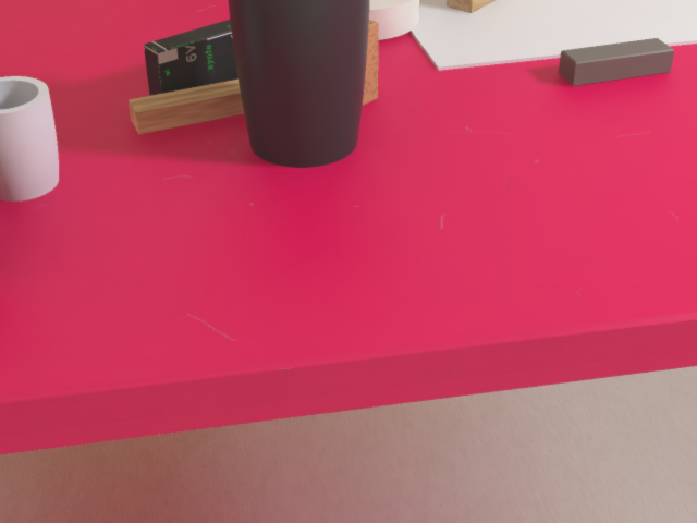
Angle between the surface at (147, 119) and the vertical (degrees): 0
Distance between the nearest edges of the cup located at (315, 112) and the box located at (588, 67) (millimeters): 127
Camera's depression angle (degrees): 35
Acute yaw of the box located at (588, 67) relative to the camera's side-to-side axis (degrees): 17
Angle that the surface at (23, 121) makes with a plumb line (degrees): 0
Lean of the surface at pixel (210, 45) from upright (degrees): 0
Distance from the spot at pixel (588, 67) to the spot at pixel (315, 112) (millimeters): 172
